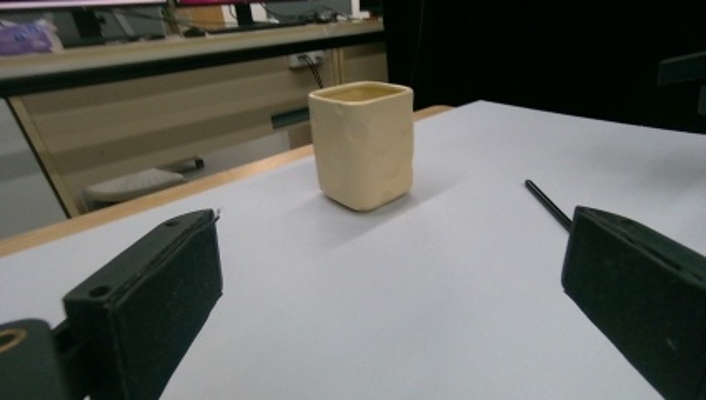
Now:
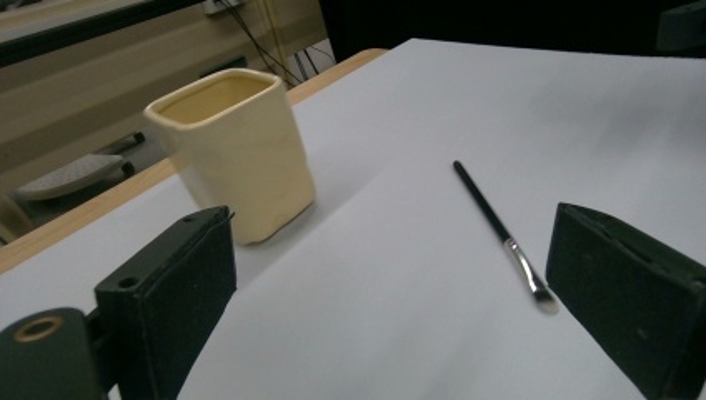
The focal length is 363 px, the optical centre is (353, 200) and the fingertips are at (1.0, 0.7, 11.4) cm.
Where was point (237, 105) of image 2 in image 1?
[385, 97]
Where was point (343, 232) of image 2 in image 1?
[435, 214]
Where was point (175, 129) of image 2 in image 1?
[341, 104]
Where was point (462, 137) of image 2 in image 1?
[529, 167]
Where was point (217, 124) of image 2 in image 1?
[371, 105]
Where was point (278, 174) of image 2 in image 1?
[395, 158]
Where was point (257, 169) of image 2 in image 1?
[383, 148]
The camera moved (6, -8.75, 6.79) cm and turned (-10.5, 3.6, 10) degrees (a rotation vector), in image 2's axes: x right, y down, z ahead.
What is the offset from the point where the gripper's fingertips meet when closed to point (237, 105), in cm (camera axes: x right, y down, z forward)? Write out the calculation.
Match in image 1: (385, 97)
Lens distortion: small
Without the rotation = (385, 97) rotated by (10.5, -3.6, -10) degrees = (338, 19)
Shift in x = 338 - 237 = 101 px
Pixels from centre = 338 - 353 = -15 px
Depth = (focal length × move right - pixels from centre × move ahead) / shift = (363 × 6 - (-15) × 6.79) / 101 = (2178 - (-101.85)) / 101 = 2279.85 / 101 = 22.6 cm
Right of the camera = (x - centre x) × depth / focal length = (237 - 353) × 22.6 / 363 = -7.2 cm
Down from the camera = (y - centre y) × depth / focal length = (105 - 200) × 22.6 / 363 = -5.9 cm
From the fingertips = (right, down, depth) - fingertips = (-7.2, -5.9, 22.6) - (1.0, 0.7, 11.4) = (-8.2, -6.6, 11.2) cm
Between the fingers? no
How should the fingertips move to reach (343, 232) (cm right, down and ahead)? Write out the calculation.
Match in image 1: (435, 214)
Lens distortion: small
Without the rotation = (435, 214) rotated by (10.5, -3.6, -10) degrees = (408, 135)
Shift in y = 135 - 232 = -97 px
Pixels from centre = 135 - 200 = -65 px
Depth = (focal length × move down - pixels from centre × move ahead) / shift = (363 × (-8.75) - (-65) × 6.79) / (-97) = (-3176.25 - (-441.35)) / (-97) = -2734.9 / (-97) = 28.2 cm
Right of the camera = (x - centre x) × depth / focal length = (343 - 353) × 28.2 / 363 = -0.8 cm
Down from the camera = (y - centre y) × depth / focal length = (232 - 200) × 28.2 / 363 = 2.5 cm
From the fingertips = (right, down, depth) - fingertips = (-0.8, 2.5, 28.2) - (1.0, 0.7, 11.4) = (-1.8, 1.8, 16.8) cm
Between the fingers? no
